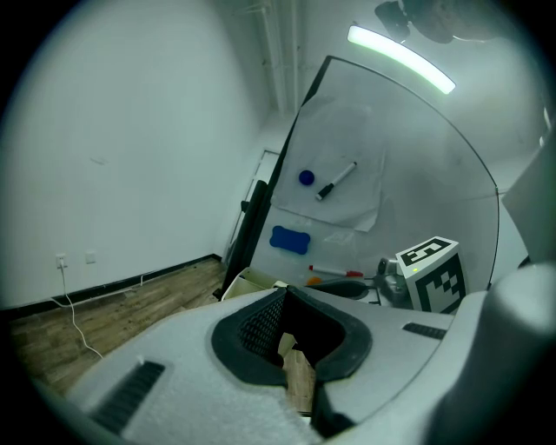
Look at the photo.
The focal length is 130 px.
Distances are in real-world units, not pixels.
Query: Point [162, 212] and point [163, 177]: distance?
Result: ~0.355 metres
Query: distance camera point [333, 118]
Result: ~0.239 metres
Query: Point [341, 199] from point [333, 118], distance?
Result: ~0.190 metres
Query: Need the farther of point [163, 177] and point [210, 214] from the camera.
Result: point [210, 214]
